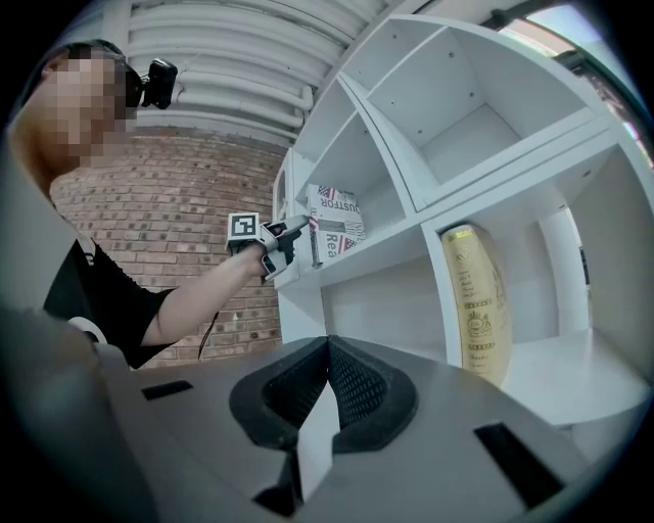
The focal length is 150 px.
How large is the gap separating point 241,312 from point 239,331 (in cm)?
10.0

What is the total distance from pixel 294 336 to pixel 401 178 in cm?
74.9

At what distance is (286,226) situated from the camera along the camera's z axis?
0.350m

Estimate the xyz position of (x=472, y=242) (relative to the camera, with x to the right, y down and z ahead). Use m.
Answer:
(0.159, -0.020, 0.134)

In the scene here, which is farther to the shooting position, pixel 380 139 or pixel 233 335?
pixel 233 335

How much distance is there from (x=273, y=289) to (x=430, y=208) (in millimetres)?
838

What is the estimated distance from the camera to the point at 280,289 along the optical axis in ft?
2.352

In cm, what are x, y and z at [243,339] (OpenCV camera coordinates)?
(-43.2, 40.3, 68.0)

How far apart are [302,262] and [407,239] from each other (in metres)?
0.362

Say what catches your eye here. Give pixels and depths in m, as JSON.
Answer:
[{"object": "book", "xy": [332, 220], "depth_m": 0.433}]

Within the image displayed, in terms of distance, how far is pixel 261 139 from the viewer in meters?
1.088

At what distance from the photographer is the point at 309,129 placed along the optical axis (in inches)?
22.06

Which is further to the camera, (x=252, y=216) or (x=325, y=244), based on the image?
(x=325, y=244)

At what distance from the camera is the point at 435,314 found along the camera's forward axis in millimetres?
404

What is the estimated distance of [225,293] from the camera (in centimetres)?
28.1

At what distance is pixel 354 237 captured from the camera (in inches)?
17.57

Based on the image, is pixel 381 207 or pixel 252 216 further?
pixel 381 207

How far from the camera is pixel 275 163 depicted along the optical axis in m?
1.096
